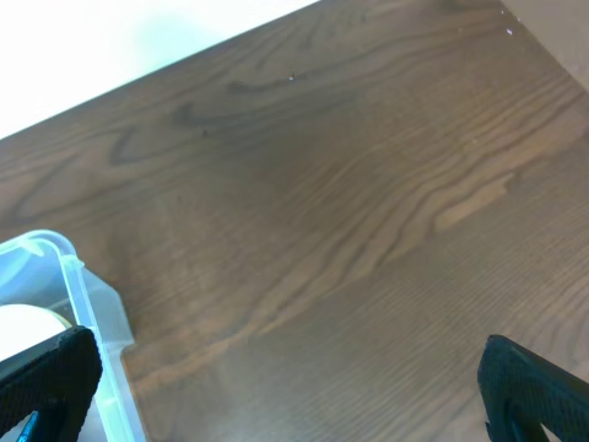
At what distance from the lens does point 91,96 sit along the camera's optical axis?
48.3 cm

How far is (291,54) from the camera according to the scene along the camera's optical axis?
514 mm

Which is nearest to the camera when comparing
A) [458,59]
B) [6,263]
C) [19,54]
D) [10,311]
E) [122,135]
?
[6,263]

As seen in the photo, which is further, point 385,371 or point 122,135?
point 122,135

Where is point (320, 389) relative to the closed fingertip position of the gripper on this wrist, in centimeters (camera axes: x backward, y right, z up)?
(-29.3, 2.8, -13.0)

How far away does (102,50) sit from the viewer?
0.427 metres

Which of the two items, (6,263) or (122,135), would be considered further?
(122,135)

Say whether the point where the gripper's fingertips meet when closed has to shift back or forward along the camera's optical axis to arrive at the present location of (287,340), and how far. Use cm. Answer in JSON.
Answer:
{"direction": "forward", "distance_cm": 30.7}

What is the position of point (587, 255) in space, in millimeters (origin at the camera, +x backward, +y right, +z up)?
(-436, 317, -38)

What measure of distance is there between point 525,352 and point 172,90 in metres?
0.494

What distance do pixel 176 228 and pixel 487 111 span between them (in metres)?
0.399

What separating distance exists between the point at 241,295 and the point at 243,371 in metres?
0.075

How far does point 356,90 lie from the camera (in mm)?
498

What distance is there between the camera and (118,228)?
1.429ft

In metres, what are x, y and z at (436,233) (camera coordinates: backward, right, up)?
(-0.441, 0.155, -0.014)

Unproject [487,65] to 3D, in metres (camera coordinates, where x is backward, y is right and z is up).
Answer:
(-0.514, 0.248, 0.200)

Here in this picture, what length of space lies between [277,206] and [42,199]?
270mm

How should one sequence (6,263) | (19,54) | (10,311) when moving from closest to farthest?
(6,263) < (10,311) < (19,54)

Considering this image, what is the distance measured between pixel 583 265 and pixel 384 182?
229mm

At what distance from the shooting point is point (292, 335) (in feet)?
1.324

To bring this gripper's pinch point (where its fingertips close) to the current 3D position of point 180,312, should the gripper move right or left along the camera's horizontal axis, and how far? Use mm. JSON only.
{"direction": "left", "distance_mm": 115}

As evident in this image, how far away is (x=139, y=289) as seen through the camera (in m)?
0.415

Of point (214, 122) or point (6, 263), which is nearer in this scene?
point (6, 263)

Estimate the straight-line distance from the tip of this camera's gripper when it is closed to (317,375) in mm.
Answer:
320

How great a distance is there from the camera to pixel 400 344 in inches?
15.88

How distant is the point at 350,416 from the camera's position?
38.1 cm

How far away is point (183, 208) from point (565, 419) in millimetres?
414
